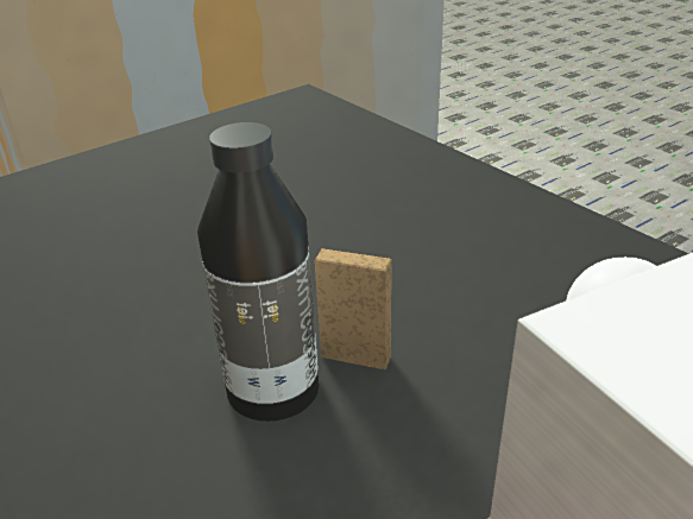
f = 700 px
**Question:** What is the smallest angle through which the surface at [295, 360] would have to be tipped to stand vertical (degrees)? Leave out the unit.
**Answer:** 0

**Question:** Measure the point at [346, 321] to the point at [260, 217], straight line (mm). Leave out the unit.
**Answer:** 113

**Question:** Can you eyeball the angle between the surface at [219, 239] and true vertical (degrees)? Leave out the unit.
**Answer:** 26

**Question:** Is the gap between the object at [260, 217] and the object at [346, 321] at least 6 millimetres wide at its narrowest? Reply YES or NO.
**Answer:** YES.

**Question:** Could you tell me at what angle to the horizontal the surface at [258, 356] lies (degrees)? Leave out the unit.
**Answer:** 90

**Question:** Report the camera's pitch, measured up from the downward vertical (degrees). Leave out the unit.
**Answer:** 56

